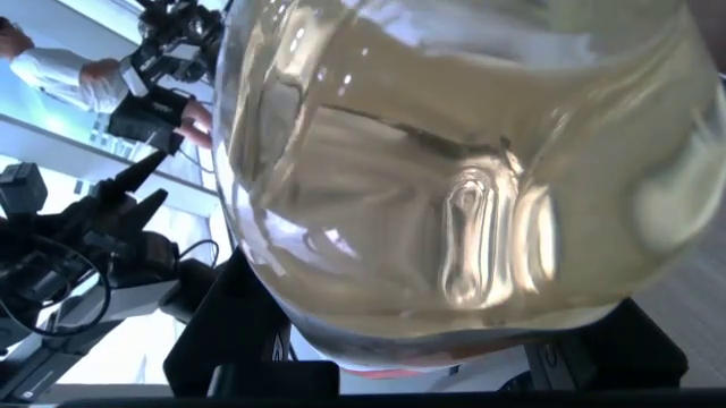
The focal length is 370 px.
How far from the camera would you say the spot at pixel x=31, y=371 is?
about 43 cm

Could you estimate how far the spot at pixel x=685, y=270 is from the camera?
about 33 cm

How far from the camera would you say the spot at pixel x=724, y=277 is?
about 31 cm

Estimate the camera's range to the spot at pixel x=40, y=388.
about 44 cm

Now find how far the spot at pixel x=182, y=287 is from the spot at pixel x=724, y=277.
about 54 cm

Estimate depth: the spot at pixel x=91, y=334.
about 43 cm

